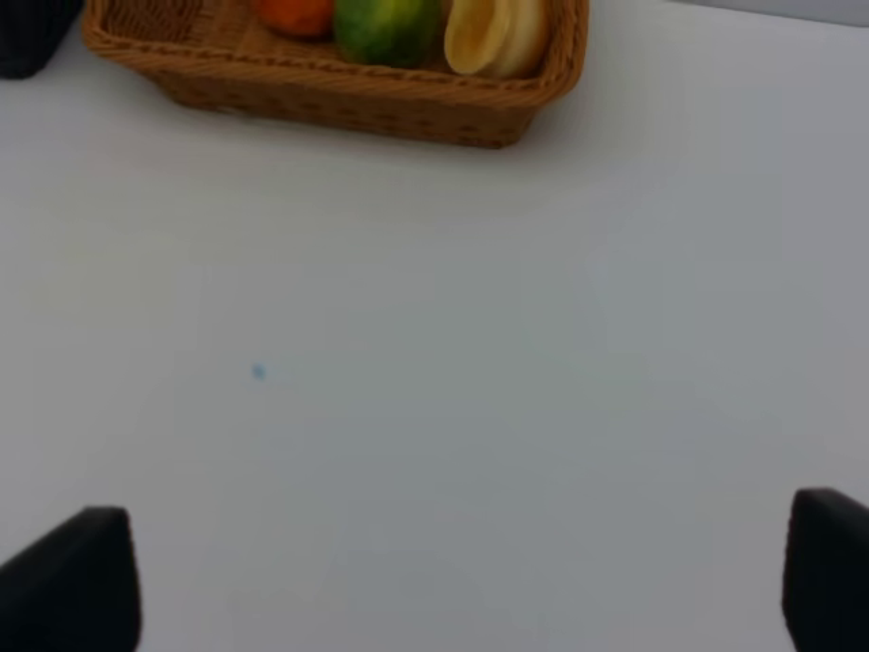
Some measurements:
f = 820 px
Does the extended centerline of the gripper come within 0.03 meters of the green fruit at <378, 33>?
no
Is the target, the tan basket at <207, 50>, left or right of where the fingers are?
left
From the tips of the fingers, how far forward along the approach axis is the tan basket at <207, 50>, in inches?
15.5 inches
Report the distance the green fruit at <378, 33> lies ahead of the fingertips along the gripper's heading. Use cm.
43.3 centimeters
